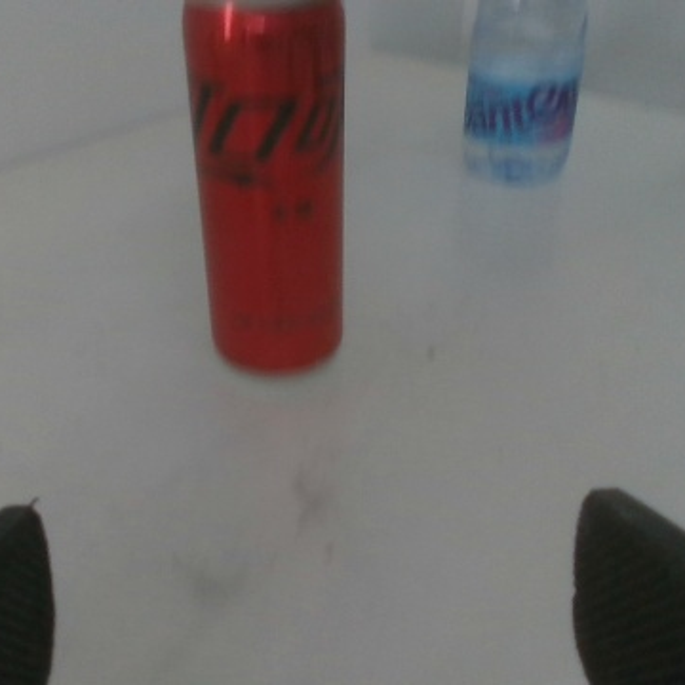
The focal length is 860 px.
**Question:** What advance is still needed to bring the fingertips level with the bottle seen at column 528, row 40? Round it.
**Answer:** about 38 cm

**Question:** How much should the hand move in the plane at right angles to the fingers to point right at the bottle seen at column 528, row 40? Round it.
**Answer:** right by 13 cm / up by 6 cm

**Question:** Current distance from fingertips to the red can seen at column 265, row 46? Round it.
**Answer:** about 19 cm

